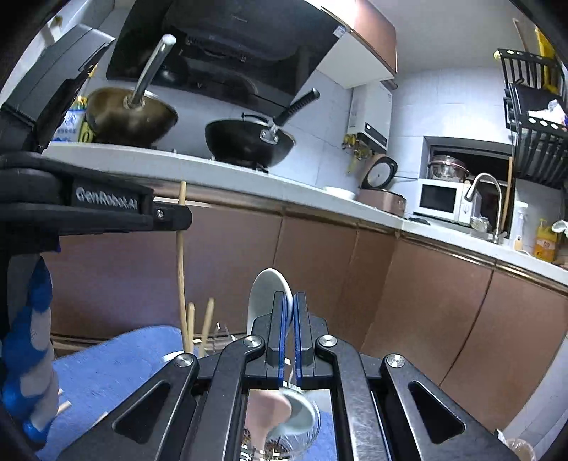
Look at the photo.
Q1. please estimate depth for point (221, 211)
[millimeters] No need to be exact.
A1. 403

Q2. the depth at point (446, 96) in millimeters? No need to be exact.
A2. 1013

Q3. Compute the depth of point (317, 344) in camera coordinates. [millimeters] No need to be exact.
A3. 78

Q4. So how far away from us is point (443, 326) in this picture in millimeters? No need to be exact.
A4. 641

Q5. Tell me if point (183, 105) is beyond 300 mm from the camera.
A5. yes

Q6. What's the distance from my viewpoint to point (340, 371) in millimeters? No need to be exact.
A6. 61

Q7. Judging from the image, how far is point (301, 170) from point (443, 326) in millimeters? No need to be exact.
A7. 1037

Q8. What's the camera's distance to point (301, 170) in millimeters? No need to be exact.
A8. 1173

